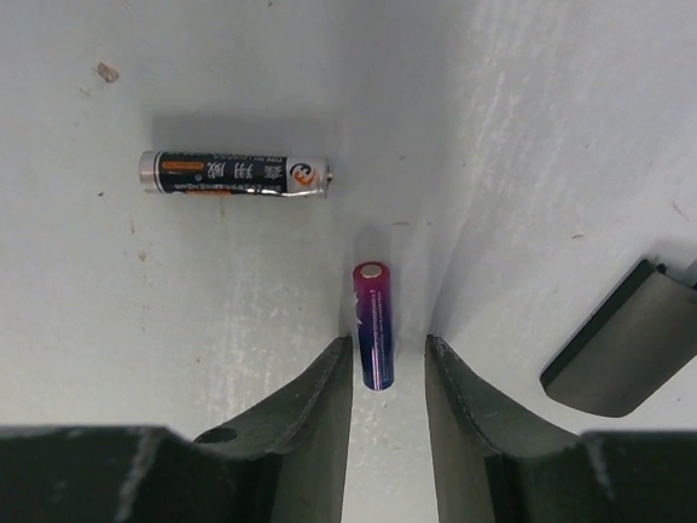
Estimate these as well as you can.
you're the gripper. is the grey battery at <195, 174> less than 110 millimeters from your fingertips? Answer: yep
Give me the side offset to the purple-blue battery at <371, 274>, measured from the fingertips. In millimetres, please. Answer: 4 millimeters to the left
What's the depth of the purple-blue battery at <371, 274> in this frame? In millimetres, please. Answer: 132 millimeters
